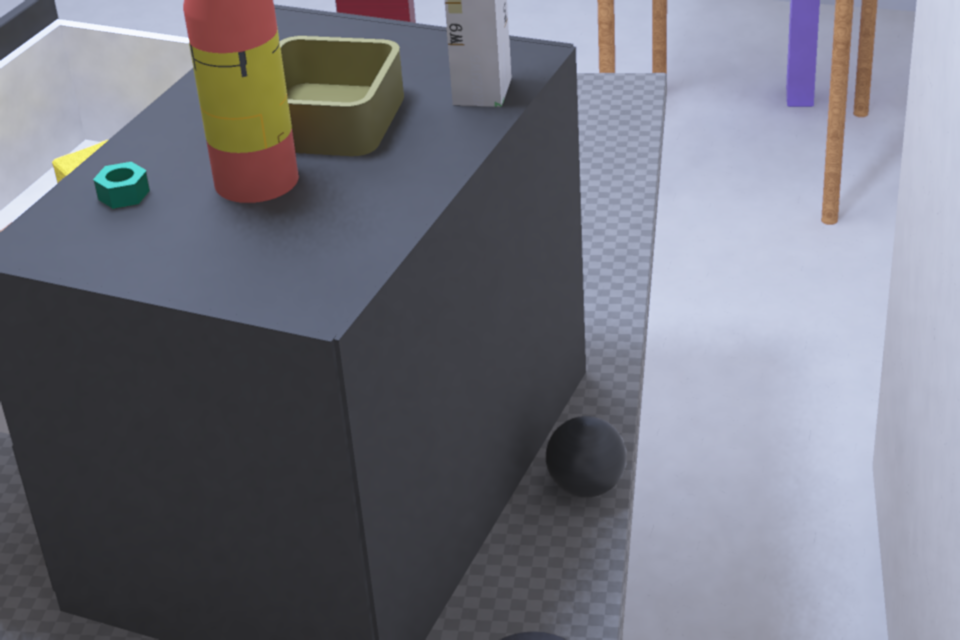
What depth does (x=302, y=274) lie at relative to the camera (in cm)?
109.8

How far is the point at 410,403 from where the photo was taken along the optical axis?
45.71 inches

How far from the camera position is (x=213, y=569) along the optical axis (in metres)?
1.212

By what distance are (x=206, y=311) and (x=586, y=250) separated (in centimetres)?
68.9

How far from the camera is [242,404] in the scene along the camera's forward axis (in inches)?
43.30

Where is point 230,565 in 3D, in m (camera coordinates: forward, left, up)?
(1.202, 0.178, -0.175)

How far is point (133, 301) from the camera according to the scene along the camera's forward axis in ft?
3.563

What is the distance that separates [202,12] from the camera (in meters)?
1.099

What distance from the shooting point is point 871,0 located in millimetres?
2975

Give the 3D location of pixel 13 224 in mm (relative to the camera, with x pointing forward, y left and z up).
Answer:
(1172, 324, 66)

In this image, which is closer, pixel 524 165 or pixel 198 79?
pixel 198 79

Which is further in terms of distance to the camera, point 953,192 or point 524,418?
point 953,192

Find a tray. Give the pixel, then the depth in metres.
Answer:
[341,81], 1.305 metres

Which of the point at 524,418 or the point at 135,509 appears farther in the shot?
the point at 524,418

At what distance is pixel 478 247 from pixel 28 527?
1.549 feet

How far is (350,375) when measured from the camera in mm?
1062

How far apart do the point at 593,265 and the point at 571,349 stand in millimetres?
213
